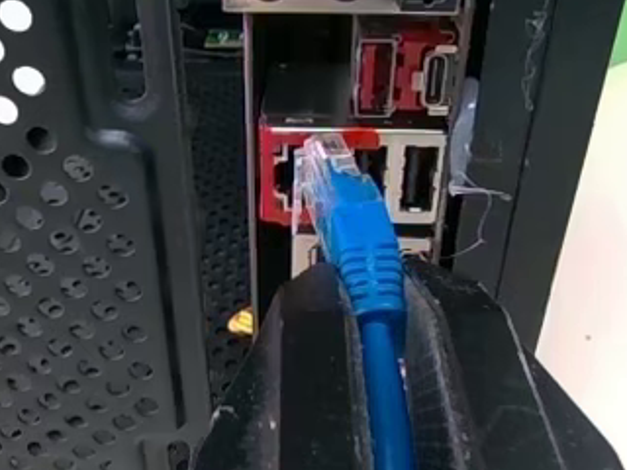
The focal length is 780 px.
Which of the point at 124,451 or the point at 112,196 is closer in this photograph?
the point at 112,196

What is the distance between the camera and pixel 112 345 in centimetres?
16.0

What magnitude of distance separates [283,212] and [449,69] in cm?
3.9

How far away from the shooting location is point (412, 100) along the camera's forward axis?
0.429 ft

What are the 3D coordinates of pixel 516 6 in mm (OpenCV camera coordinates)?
(31, -35, 119)

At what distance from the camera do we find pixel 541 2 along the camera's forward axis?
0.118m

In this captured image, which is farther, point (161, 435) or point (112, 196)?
point (161, 435)

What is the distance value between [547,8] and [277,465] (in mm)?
87

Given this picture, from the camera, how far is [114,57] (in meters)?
0.124

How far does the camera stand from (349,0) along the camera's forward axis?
11.9 cm

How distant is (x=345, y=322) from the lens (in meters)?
0.077

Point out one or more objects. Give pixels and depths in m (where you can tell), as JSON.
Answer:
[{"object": "blue ethernet cable", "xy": [355, 230]}, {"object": "red-framed port", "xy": [285, 173], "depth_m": 0.137}]

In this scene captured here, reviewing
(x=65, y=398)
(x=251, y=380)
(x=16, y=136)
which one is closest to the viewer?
(x=251, y=380)

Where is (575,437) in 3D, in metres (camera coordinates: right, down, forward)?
(0.022, 0.017, 0.067)

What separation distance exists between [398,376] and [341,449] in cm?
2.2

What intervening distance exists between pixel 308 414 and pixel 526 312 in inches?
3.90

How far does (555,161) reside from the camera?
134 millimetres

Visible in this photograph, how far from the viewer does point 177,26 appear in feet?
0.404
